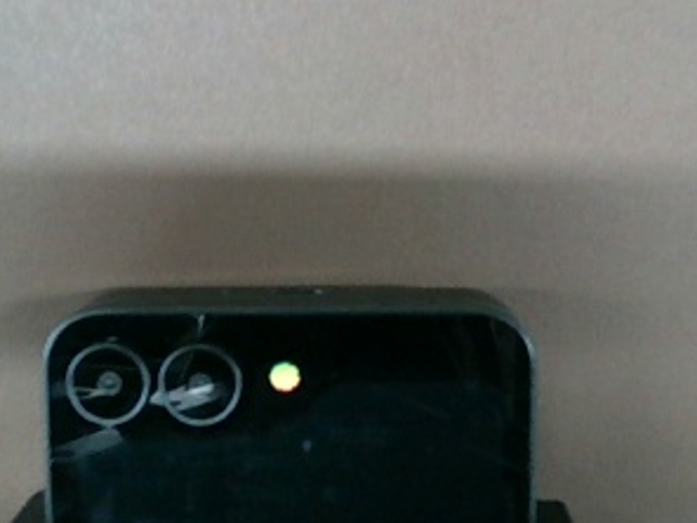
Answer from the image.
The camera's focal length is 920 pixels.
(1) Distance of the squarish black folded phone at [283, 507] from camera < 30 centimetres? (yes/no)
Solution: Yes
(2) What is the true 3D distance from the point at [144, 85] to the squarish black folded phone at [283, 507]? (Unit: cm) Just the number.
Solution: 6.7
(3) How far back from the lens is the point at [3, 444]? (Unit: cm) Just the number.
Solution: 15.2
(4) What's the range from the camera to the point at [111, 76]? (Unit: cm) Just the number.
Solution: 14.2
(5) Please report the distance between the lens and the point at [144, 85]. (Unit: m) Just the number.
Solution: 0.143
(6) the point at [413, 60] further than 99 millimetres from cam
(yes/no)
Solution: Yes
